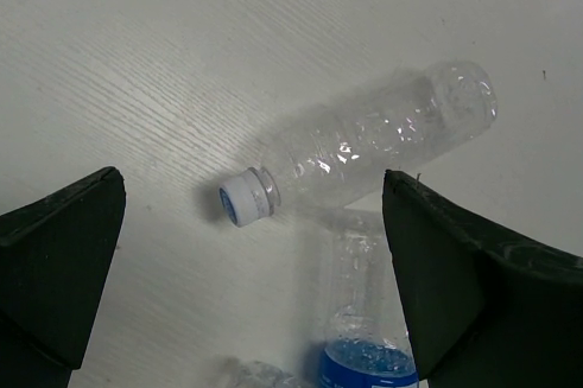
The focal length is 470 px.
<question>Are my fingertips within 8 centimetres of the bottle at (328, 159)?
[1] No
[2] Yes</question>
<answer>1</answer>
